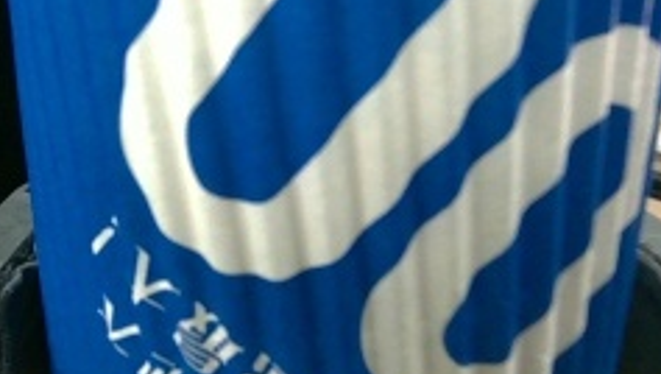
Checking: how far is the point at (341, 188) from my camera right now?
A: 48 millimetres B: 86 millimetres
A

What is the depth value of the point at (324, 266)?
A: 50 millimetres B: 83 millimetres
A

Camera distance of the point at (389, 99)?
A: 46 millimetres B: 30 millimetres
A

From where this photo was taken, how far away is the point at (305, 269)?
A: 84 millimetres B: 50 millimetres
B

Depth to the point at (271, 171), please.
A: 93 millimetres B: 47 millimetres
B

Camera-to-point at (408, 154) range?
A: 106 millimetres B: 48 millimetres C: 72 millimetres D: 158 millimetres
B

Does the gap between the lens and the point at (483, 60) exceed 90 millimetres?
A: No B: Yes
A

